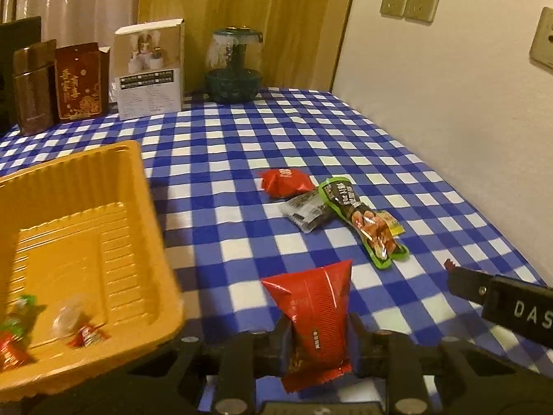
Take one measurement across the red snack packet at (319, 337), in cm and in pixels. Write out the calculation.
Real size ≈ 5.7 cm
Opposite edges: (306, 271), (328, 380)
Size in the image = √((328 − 306)² + (380 − 271)²) = 111 px
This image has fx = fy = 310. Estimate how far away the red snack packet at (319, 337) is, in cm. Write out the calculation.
Distance from the camera = focal length × real size / size in the image = 310 × 5.7 / 111 = 15.9 cm
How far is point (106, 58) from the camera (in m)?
0.419
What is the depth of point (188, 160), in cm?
39.6
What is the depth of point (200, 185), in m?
0.355
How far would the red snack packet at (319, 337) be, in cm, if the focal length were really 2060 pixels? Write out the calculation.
Distance from the camera = focal length × real size / size in the image = 2060 × 5.7 / 111 = 105.8 cm
